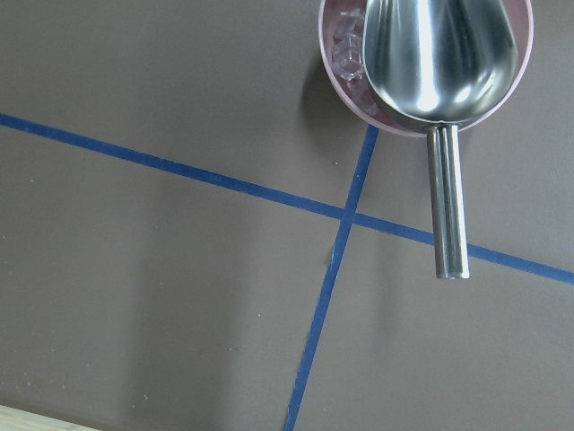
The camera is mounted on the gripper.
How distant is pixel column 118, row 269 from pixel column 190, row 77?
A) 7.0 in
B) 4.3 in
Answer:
A)
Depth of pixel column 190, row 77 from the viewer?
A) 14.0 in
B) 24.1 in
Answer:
A)
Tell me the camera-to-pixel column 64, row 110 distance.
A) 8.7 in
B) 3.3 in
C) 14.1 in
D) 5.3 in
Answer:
C)
